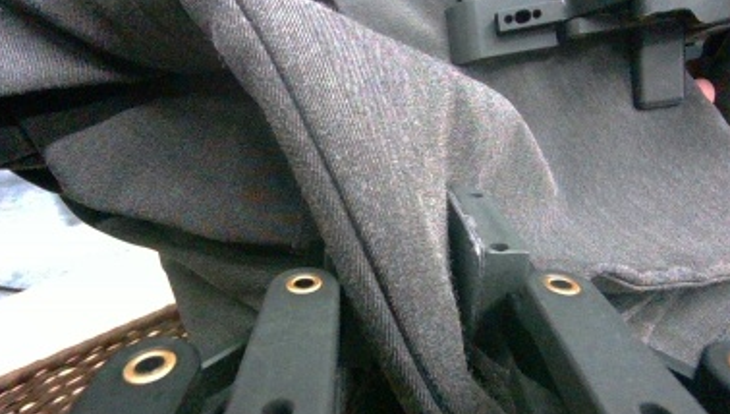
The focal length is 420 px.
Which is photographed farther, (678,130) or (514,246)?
(678,130)

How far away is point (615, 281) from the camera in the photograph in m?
0.113

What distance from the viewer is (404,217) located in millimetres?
76

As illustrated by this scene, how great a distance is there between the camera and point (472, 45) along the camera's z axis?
0.156 meters

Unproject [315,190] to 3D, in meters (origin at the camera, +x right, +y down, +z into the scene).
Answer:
(-0.009, -0.003, 0.074)

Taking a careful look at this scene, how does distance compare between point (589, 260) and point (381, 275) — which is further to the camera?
point (589, 260)

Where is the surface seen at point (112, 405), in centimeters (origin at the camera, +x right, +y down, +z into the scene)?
(-3.2, 2.5, 5.3)

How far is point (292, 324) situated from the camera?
6.5 centimetres

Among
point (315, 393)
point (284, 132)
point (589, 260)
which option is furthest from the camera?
point (589, 260)

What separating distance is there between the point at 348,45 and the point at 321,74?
0.011 metres

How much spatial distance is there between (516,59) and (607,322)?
0.126 m

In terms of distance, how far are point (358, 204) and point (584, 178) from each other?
109 mm

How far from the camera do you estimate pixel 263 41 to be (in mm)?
75

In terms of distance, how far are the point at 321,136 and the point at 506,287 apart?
0.145 ft

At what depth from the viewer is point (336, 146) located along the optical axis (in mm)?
75

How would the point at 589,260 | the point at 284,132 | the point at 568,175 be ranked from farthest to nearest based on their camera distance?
the point at 568,175 > the point at 589,260 > the point at 284,132

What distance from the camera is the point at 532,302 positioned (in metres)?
0.071

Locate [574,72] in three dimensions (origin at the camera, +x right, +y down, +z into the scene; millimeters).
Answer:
(84, -54, 165)

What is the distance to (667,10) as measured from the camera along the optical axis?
0.131 metres

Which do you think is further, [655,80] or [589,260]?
[655,80]

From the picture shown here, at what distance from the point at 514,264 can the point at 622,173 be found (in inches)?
4.00

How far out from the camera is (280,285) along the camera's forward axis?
7.4 centimetres

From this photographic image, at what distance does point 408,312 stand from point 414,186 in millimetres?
23
